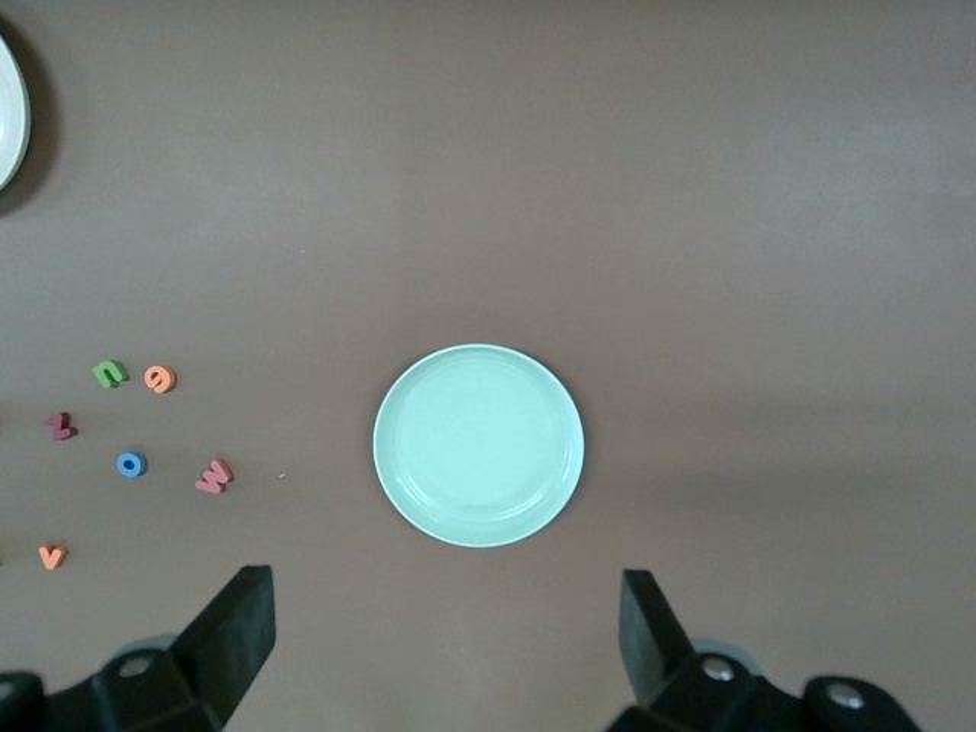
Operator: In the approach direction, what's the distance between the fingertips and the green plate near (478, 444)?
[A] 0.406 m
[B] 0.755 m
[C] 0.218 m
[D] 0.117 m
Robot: [A]
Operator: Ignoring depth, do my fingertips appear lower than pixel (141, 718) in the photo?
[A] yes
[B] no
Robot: [B]
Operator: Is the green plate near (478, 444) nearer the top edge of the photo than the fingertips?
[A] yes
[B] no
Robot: [A]
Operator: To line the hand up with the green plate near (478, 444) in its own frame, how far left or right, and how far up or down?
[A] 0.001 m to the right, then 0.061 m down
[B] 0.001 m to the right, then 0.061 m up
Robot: [A]
